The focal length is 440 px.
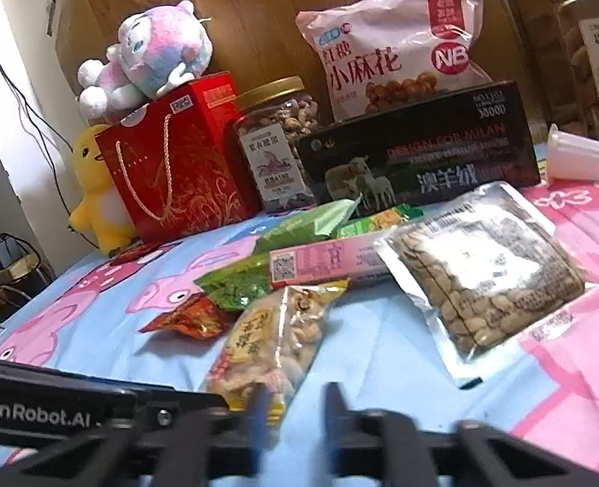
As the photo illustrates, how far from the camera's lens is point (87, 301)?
49.2cm

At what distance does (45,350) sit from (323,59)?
0.466 m

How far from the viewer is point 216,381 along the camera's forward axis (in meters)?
0.203

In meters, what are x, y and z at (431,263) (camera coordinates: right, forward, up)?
(0.065, 0.210, -0.009)

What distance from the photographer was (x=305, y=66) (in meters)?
0.593

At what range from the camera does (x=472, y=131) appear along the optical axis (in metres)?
0.327

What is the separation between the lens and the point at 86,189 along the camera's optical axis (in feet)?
2.244

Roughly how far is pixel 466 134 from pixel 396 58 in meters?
0.188

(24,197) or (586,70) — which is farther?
(24,197)

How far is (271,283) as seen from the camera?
26.3 cm

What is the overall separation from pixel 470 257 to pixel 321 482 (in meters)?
0.125

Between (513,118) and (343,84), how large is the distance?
0.255m

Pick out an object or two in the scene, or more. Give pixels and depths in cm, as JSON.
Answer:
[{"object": "peanut pack", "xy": [270, 344], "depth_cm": 20.3}]

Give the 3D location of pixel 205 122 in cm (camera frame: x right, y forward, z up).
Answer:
(-11.9, 54.1, 15.6)

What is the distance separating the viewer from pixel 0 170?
78.4cm

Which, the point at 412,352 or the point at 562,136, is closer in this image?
the point at 412,352

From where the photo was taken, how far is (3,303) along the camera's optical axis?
0.764m

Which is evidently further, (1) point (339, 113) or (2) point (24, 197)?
(2) point (24, 197)
